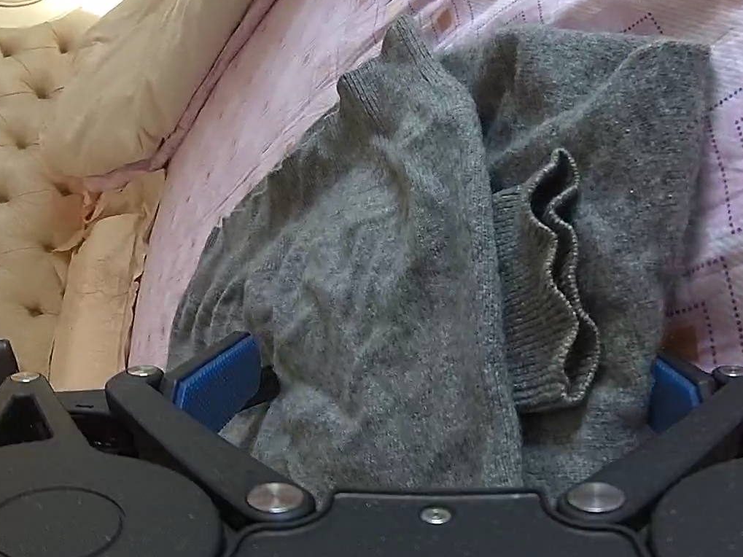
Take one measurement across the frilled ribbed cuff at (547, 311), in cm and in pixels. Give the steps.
True size: about 6.1 cm
Endpoints: (530, 176), (560, 408)
Apparent size = sqrt((560 - 530)^2 + (408 - 176)^2) = 234 px
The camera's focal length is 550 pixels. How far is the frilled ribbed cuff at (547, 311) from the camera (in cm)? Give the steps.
Distance = focal length * true size / apparent size = 550 * 6.1 / 234 = 14.3 cm
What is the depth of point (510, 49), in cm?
19.7
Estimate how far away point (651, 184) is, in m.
0.13
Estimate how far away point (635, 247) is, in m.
0.13
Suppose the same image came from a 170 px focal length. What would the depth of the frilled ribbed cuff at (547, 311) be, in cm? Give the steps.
Distance = focal length * true size / apparent size = 170 * 6.1 / 234 = 4.4 cm
